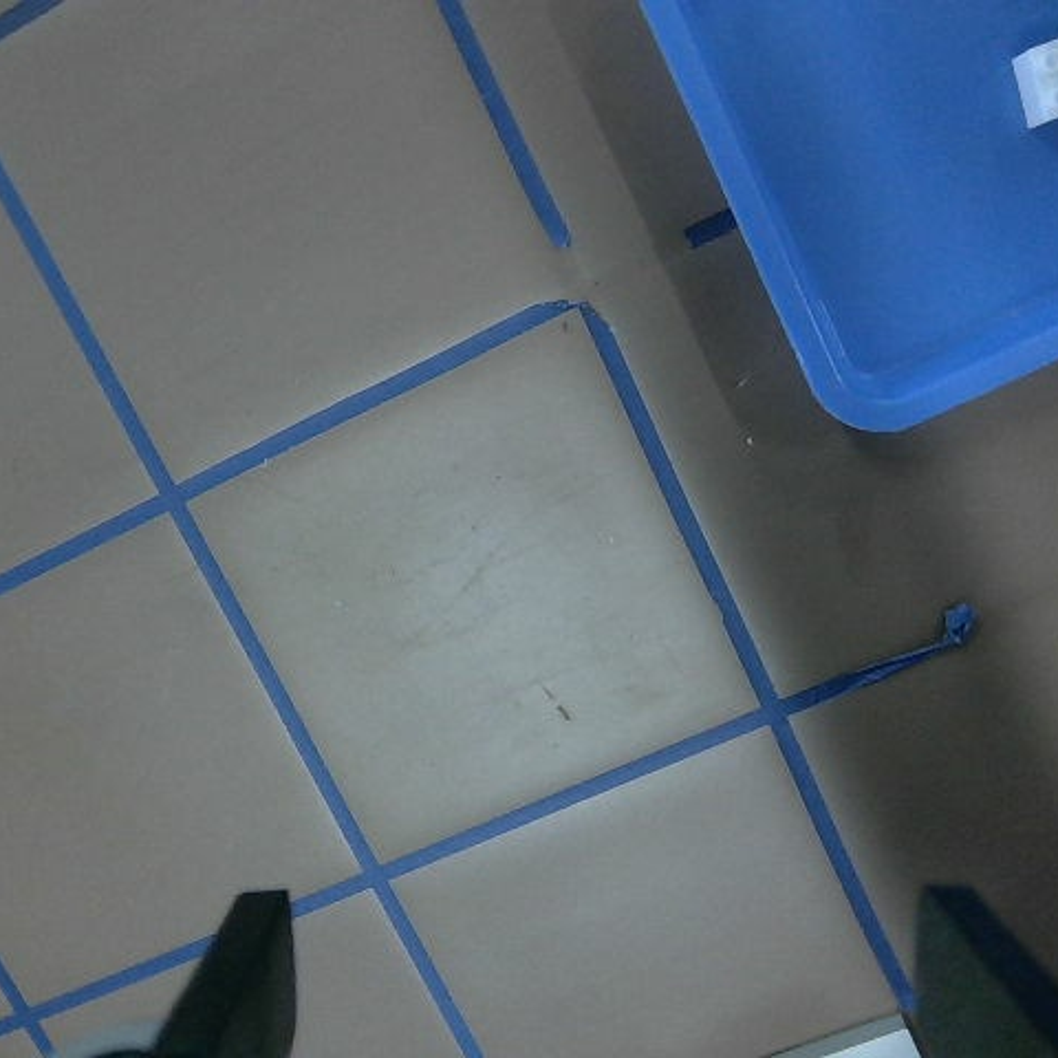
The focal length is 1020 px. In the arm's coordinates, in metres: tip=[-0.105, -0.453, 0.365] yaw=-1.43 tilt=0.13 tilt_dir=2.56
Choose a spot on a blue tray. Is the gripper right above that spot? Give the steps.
Blue tray: at (944, 247)
Going straight down, the gripper lands at: (617, 498)
Error right in the image ~ 0.155 m
Error up in the image ~ 0.122 m
Image right, in the arm's axes = (cos(yaw), sin(yaw)) = (cos(-1.43), sin(-1.43)) = (0.140, -0.990)
Image up, in the arm's axes = (-sin(yaw), cos(yaw)) = (0.990, 0.140)
Move = error right * image right + error up * image up = 0.155 * (0.140, -0.990) + 0.122 * (0.990, 0.140) = (0.142, -0.136) m
Target = tip + move = (-0.105, -0.453) + (0.142, -0.136) = (0.037, -0.589) m
Distance to move = sqrt(0.142**2 + (-0.136)**2) = 0.197 m
Lined up (within 0.02 m)? 0.197 >= 0.02, so no
